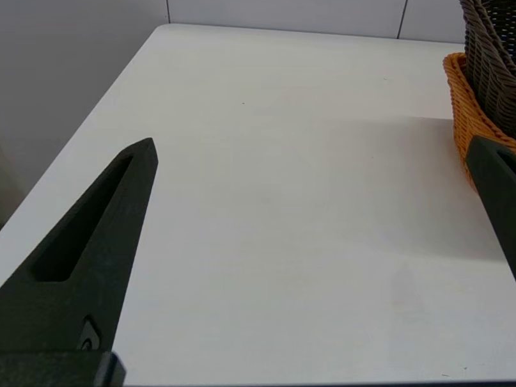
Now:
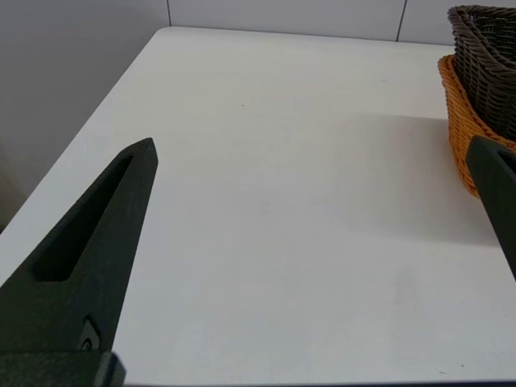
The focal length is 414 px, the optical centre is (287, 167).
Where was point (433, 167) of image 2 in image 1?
[436, 166]
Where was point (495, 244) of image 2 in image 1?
[496, 246]
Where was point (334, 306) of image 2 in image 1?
[337, 307]
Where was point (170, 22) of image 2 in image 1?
[169, 19]
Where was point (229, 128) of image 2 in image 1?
[230, 127]
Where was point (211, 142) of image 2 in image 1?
[212, 141]
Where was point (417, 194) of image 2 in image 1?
[419, 193]
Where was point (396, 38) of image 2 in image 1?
[398, 35]
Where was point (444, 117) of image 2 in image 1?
[449, 117]
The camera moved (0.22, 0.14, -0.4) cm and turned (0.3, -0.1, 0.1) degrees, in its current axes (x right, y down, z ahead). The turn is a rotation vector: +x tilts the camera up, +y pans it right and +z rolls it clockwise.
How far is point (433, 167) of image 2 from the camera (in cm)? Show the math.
Match in image 1: (436, 166)
Lens distortion: small
Corrected for the turn = (436, 166) rotated by (-0.3, 0.1, -0.1) degrees = (437, 168)
Parallax in x = 437 − 433 = 4 px, too small to triangulate
Estimated depth ≈ 45.1 cm
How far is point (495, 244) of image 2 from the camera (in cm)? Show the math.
Match in image 1: (496, 246)
Lens distortion: small
Corrected for the turn = (496, 246) rotated by (-0.3, 0.1, -0.1) degrees = (497, 248)
Parallax in y = 248 − 244 = 4 px, too small to triangulate
Estimated depth ≈ 37.1 cm
